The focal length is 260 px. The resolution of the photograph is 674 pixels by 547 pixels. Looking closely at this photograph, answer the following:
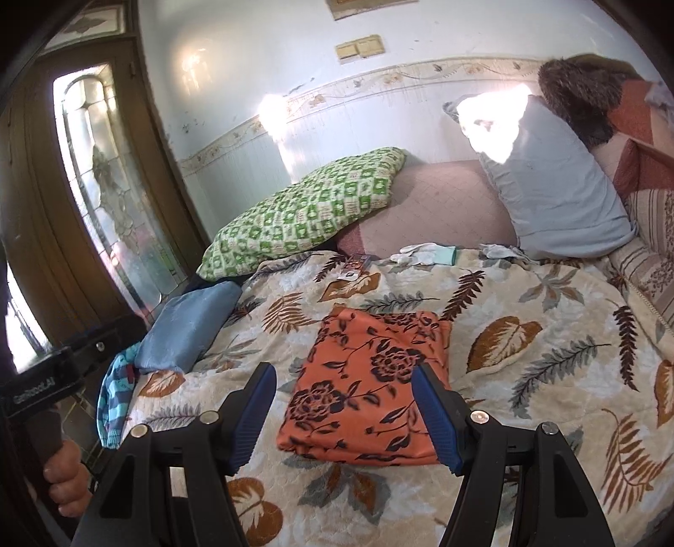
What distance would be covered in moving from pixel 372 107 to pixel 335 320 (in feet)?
2.54

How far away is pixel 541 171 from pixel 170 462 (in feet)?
2.39

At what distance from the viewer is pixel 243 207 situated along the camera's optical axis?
1185 millimetres

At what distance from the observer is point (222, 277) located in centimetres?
74.7

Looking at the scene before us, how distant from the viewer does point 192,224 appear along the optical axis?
117.6 centimetres

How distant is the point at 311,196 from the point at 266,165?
0.51 m

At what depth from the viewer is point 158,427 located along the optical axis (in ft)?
1.26

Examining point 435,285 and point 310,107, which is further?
point 310,107

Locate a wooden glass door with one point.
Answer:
(109,201)

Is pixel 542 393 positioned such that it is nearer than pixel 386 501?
No

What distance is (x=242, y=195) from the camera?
3.752 ft

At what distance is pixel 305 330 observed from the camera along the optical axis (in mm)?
547

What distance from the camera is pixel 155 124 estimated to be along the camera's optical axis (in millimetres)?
838

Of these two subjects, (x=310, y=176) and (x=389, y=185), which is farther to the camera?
(x=310, y=176)

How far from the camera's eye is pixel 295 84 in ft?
2.45

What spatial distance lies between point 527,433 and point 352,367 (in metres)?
0.30

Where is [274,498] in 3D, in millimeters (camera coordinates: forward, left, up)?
(256, 90, -268)

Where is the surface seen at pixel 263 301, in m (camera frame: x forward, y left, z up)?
(0.688, 0.215, -0.016)
